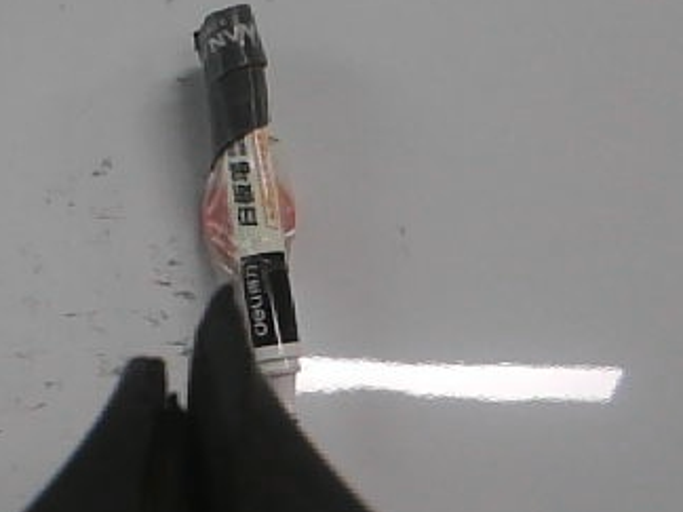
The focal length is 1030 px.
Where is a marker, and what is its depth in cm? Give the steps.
Location: (247, 197)
Opposite edges: (202, 209), (293, 205)
Size in the image = sqrt((293 - 202)**2 + (209 - 205)**2) = 91 px
Physical size ~ 2.9 cm
Depth = focal length * physical size / size in the image = 1030 * 2.9 / 91 = 32.8 cm
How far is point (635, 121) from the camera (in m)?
0.351
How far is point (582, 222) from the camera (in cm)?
34.3
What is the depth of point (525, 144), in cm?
34.9
